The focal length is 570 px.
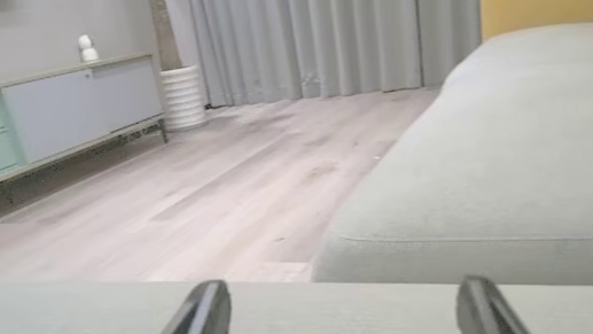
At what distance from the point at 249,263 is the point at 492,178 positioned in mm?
916

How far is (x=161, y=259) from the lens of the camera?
162.1 cm

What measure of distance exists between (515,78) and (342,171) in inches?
37.42

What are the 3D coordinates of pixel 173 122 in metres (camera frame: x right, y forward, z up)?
(-0.764, 3.677, 0.268)

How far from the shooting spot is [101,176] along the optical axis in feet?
9.228

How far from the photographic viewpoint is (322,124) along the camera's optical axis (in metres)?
3.134

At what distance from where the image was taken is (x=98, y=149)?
350.1 centimetres

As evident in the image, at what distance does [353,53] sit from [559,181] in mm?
3413

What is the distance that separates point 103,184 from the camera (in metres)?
2.659

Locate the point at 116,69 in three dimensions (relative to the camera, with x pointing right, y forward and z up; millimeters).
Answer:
(-905, 3019, 480)

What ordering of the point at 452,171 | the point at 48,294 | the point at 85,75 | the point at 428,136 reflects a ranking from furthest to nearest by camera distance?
1. the point at 85,75
2. the point at 428,136
3. the point at 452,171
4. the point at 48,294

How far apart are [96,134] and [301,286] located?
2.579 m

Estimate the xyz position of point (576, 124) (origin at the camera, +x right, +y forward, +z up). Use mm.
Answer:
(427, 853, 65)

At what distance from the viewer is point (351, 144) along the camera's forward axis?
2592 millimetres

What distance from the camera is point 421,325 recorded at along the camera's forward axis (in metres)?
0.370

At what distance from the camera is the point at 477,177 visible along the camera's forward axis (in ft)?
2.296

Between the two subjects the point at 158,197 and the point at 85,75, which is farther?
the point at 85,75

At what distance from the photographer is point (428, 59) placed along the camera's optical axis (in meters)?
3.790

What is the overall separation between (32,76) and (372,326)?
251.3 centimetres

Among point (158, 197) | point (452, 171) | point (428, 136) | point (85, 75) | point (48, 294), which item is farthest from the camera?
point (85, 75)

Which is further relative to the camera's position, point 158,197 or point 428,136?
point 158,197

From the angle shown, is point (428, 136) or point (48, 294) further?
point (428, 136)

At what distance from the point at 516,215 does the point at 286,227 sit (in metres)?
1.123
